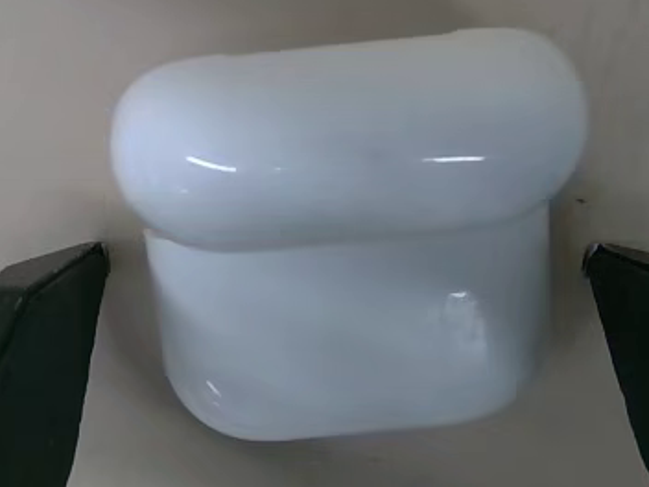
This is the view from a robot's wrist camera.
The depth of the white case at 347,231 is 8 centimeters.
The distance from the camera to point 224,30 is 9 centimeters.
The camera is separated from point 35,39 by 9 centimeters.
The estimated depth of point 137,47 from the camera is 9 centimeters.
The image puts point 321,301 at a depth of 8 centimeters.
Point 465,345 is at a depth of 9 centimeters.
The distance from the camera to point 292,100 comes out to 7 centimeters.
